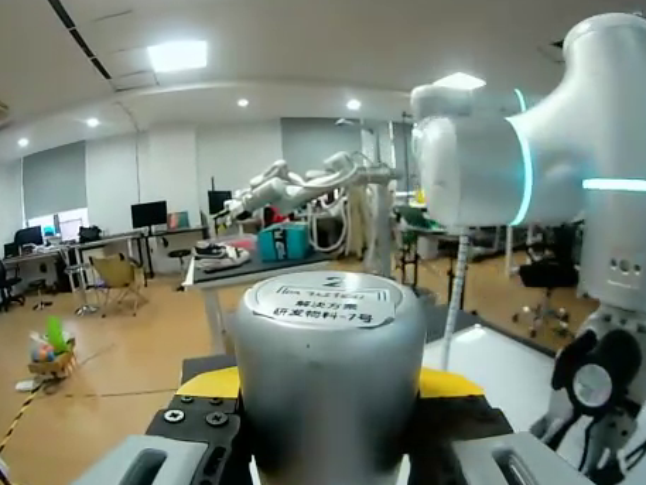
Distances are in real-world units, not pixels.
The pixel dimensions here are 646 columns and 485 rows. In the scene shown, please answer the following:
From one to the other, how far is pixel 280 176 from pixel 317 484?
7.885 ft

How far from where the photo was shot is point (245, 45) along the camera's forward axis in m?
2.473

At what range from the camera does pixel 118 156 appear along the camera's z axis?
3.990m

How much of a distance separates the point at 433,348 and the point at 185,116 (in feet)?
15.614

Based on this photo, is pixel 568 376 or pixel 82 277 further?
pixel 82 277

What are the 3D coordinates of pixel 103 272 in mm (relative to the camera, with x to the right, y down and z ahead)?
(-2378, 321, 2600)

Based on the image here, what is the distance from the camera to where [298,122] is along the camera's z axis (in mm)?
4898

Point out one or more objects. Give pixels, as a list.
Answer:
- inspection probe (327, 314)

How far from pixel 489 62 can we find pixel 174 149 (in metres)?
4.738

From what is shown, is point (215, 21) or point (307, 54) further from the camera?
point (307, 54)

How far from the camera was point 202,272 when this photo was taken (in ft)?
4.519

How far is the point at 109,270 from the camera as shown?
2.609 meters

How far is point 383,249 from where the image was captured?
233.5cm

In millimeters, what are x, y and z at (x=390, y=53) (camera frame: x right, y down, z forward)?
(747, -2152, 2841)

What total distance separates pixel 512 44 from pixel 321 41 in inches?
81.17

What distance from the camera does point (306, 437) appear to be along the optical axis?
2.58 inches

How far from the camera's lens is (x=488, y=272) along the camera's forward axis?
3422 mm
